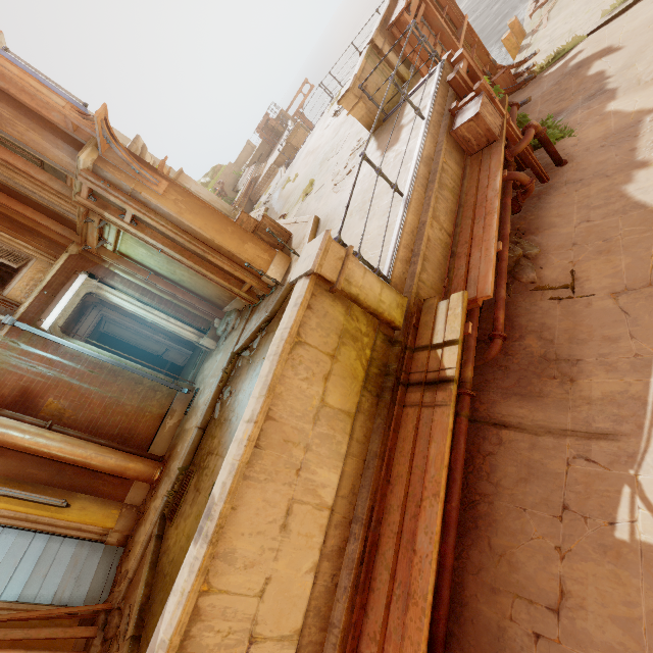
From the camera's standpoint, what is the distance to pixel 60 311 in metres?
8.07

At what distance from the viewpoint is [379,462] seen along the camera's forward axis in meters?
3.58

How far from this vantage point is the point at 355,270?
400 centimetres

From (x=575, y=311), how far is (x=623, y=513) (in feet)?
9.12

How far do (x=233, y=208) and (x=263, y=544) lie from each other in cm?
1891

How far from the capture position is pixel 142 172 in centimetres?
658

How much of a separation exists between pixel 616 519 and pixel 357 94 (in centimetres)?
911

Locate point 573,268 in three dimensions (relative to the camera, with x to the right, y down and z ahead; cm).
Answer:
(399, -93, 527)

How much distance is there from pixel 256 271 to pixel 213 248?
1116 millimetres

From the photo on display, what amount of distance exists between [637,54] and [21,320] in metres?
16.0

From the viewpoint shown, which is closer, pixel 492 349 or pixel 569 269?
pixel 492 349

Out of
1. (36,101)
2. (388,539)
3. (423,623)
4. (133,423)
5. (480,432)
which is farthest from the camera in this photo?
(133,423)

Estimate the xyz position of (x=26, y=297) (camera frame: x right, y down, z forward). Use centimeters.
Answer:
(-748, -72, 812)

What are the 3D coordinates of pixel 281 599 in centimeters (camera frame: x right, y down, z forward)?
(-39, 235, 281)

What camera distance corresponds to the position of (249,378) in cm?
704

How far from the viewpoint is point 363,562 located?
324 cm

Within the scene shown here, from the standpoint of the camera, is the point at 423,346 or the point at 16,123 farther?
the point at 16,123

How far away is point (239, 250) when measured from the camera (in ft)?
25.3

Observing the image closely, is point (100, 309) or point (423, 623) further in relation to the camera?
point (100, 309)

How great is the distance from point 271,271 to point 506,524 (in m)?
6.60

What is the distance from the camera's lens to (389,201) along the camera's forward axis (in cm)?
573

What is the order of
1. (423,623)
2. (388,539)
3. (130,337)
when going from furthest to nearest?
(130,337)
(388,539)
(423,623)

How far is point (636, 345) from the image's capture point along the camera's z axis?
409 cm
